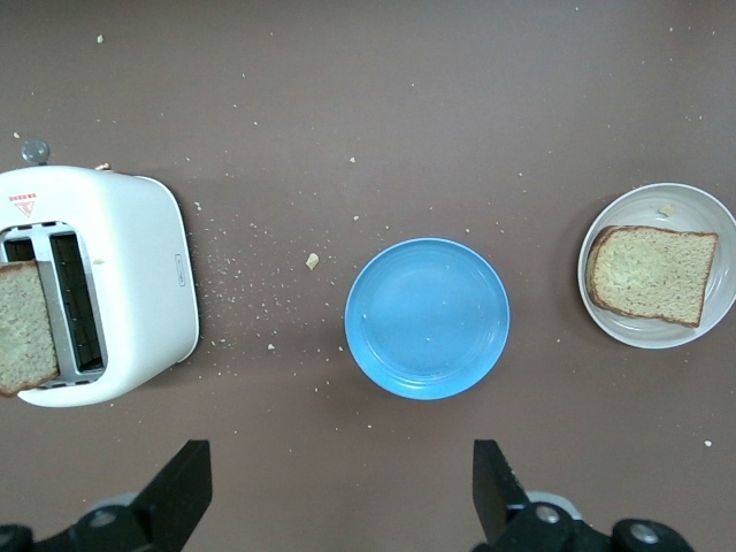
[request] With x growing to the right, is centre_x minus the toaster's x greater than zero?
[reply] yes
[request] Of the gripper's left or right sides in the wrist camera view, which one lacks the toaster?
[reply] right
